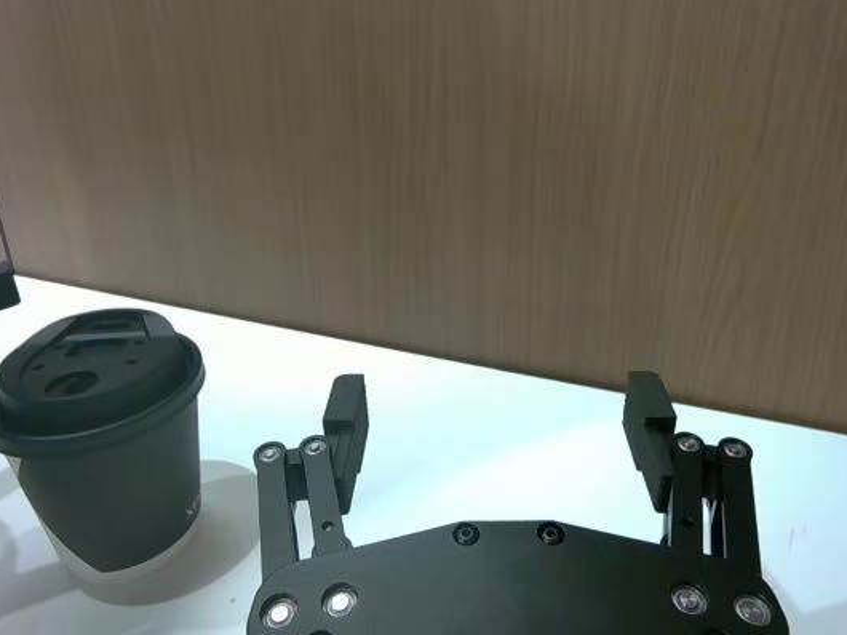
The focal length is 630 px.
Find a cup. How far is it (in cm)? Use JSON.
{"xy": [95, 461], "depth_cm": 24.7}
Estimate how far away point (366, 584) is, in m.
0.10
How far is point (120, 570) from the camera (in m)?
0.28
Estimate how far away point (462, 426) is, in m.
0.40
